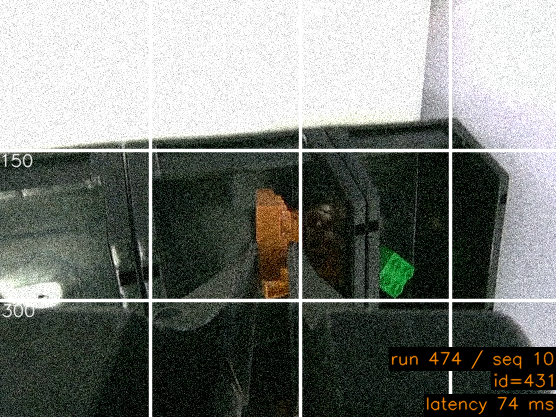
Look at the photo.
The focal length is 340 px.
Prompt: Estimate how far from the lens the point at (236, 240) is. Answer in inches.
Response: 9.9 in from the camera.

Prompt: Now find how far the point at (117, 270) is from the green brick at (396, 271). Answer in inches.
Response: The distance is about 8.9 in.

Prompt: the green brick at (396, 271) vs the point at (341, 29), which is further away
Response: Farther: the green brick at (396, 271)

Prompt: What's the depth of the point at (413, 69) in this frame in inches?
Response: 11.3 in.

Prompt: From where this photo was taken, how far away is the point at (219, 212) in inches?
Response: The depth is 9.5 in.

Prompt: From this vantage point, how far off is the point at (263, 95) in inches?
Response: 9.4 in, roughly.

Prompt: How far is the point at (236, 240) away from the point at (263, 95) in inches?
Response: Around 4.1 in.

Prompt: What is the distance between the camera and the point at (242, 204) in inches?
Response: The point at (242, 204) sits about 9.7 in away.

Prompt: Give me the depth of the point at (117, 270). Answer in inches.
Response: Roughly 5.8 in.

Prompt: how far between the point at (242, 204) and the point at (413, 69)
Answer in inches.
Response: roughly 7.3 in

